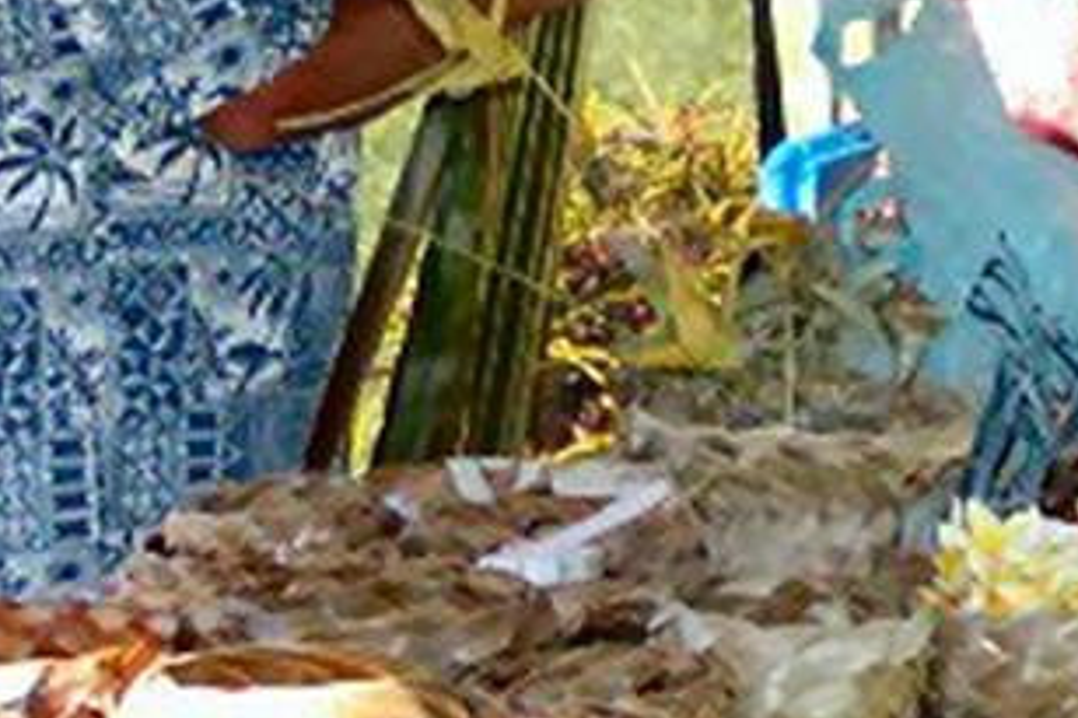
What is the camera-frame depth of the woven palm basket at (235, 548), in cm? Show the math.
Opposite edges: (106, 583), (398, 546)
True span across the view: about 18.7 cm
Apparent span = sqrt((398 - 106)^2 + (583 - 546)^2) = 294 px
Focal length: about 5010 px
Depth = focal length * true span / apparent span = 5010 * 18.7 / 294 = 318.7 cm
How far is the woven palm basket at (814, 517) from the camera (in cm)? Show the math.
Opposite edges: (624, 448), (963, 457)
True span across the view: about 22.0 cm
Apparent span = sqrt((963 - 624)^2 + (457 - 448)^2) = 339 px
Depth = focal length * true span / apparent span = 5010 * 22.0 / 339 = 325.1 cm
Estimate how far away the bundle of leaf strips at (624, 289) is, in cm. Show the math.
Opposite edges: (654, 106), (603, 438)
True span across the view: about 29.5 cm
Apparent span = sqrt((654 - 603)^2 + (438 - 106)^2) = 336 px
Depth = focal length * true span / apparent span = 5010 * 29.5 / 336 = 439.9 cm
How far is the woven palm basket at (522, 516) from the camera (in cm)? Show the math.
Opposite edges: (403, 526), (698, 526)
True span across the view: about 19.0 cm
Apparent span = 698 - 403 = 295 px
Depth = focal length * true span / apparent span = 5010 * 19.0 / 295 = 322.7 cm
